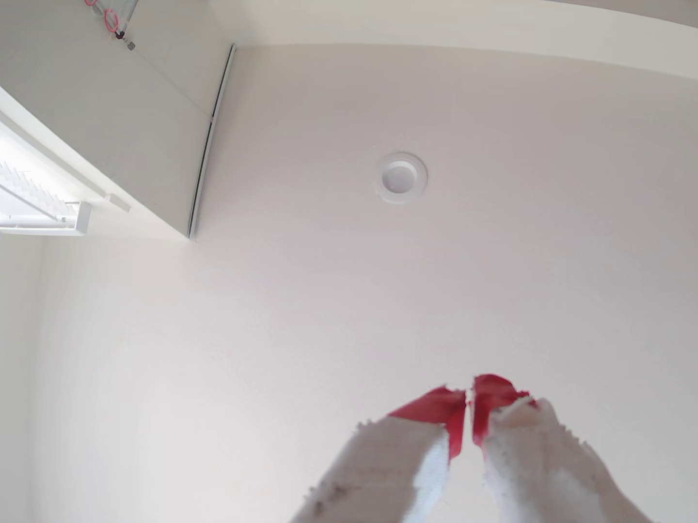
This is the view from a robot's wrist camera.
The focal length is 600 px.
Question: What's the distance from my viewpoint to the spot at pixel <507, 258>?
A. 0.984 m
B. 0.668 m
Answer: B

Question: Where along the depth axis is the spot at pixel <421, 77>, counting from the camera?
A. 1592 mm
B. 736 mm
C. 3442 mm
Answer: B

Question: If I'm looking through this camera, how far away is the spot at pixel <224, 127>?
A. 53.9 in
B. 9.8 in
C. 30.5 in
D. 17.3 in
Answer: C

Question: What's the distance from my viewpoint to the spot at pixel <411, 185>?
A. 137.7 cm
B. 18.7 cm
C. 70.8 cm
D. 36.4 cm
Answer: C

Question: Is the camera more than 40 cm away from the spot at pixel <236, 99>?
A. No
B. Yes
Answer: B

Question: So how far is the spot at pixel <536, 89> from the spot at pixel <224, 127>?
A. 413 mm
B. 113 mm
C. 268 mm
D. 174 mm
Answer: A

